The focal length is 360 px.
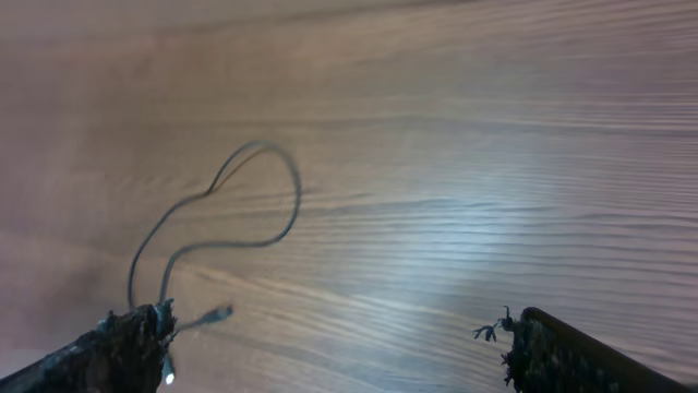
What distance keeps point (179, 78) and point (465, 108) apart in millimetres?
446

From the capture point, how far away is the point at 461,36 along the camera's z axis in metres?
0.43

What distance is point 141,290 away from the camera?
0.50 meters

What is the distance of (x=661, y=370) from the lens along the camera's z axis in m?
0.31

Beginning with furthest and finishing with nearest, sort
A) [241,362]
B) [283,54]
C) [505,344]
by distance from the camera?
[283,54], [241,362], [505,344]

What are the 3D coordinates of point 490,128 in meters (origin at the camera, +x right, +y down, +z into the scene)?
(0.163, -0.075, 0.400)

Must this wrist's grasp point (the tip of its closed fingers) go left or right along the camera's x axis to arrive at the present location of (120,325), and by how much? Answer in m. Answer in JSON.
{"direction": "left", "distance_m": 0.049}

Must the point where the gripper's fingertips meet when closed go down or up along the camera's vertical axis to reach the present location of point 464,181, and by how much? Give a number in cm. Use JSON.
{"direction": "up", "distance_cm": 4.9}

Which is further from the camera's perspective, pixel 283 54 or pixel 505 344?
pixel 283 54

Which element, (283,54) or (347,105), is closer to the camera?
(347,105)

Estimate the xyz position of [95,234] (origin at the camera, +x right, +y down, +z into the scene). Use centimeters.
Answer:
(-39.5, 6.2, 55.3)

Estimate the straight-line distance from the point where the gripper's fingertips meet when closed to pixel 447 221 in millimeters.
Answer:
319

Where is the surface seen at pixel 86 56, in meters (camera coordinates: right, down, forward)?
(-0.486, -0.259, 0.657)

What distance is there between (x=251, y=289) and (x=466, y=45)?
15.90 inches

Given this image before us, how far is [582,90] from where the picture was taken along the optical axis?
0.38 metres

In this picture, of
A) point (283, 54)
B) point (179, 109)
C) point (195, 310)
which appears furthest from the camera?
point (179, 109)

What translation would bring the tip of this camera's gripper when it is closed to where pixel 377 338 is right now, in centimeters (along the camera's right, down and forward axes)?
(3.5, 12.4, 29.4)

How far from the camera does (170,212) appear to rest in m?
0.52

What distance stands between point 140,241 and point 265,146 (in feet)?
0.79

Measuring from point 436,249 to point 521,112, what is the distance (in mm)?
179

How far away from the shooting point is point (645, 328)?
1.046ft

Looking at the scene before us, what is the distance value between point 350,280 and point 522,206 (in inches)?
8.06

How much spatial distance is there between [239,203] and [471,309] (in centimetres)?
31.7

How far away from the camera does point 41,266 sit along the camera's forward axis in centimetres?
57.5

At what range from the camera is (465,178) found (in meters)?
0.40

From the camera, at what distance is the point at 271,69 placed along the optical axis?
1.689 feet

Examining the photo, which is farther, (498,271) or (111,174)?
(111,174)
